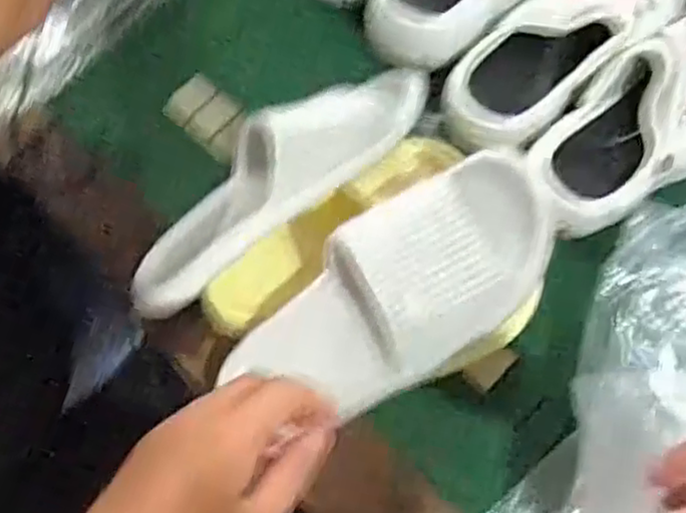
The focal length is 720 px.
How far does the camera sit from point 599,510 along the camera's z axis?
513mm

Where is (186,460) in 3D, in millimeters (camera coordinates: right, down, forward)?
(-64, 83, 293)

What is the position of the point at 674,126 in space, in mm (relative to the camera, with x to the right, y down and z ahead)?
(262, -103, 571)

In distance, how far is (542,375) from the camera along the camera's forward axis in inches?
22.63

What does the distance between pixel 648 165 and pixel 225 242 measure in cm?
33.9

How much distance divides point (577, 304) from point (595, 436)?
10.8 cm

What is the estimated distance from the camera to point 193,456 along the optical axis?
0.293 meters

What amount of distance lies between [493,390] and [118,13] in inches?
18.94

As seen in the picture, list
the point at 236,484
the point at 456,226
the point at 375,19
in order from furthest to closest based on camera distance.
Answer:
1. the point at 375,19
2. the point at 456,226
3. the point at 236,484

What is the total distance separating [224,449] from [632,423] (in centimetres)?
34.3

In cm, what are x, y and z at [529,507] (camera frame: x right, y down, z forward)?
(14.1, 19.0, 54.5)

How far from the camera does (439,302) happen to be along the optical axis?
0.499 meters

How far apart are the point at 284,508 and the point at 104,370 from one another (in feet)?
1.617

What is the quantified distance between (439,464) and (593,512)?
123 mm

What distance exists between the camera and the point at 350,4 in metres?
0.685

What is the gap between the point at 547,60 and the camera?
0.597m

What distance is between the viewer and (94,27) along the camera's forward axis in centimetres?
66.8

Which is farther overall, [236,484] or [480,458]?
[480,458]

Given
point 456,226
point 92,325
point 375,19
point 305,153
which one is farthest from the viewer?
point 92,325

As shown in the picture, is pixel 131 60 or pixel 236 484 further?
pixel 131 60

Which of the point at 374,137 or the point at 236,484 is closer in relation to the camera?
the point at 236,484

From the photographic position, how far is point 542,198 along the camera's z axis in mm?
512

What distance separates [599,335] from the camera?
21.49 inches
